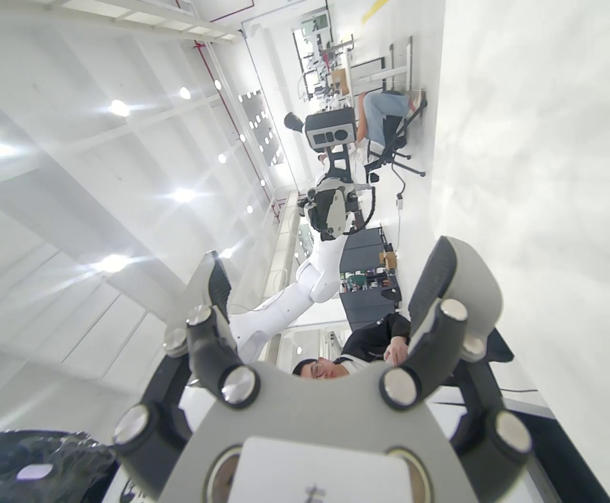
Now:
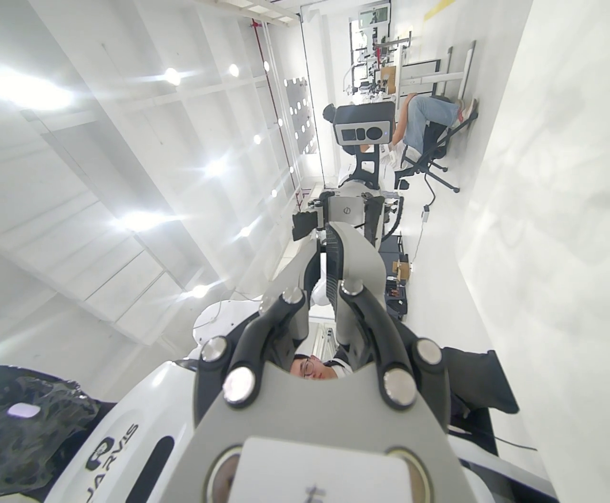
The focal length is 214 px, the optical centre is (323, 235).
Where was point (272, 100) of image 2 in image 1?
[230, 117]
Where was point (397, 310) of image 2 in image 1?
[392, 298]
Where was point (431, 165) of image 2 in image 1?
[395, 155]
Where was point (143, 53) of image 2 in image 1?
[83, 89]
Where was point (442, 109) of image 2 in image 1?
[394, 102]
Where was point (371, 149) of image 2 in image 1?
[341, 149]
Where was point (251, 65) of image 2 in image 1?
[202, 86]
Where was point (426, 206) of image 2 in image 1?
[398, 195]
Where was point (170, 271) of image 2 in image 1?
[154, 310]
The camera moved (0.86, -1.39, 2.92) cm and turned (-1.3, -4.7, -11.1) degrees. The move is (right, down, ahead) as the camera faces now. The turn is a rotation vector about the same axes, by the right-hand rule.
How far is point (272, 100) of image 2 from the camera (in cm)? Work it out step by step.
Match in image 1: (230, 117)
Lens distortion: small
Without the rotation = (230, 117) rotated by (1.3, 4.7, 11.1) degrees = (273, 100)
Disparity in x = 273 - 272 = 1 px, too small to triangulate
Estimated depth ≈ 590.8 cm
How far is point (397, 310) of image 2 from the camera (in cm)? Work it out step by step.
Match in image 1: (392, 298)
Lens distortion: small
Without the rotation = (392, 298) rotated by (1.3, 4.7, 11.1) degrees = (398, 308)
Disparity in y = 308 - 310 = -2 px, too small to triangulate
Estimated depth ≈ 426.7 cm
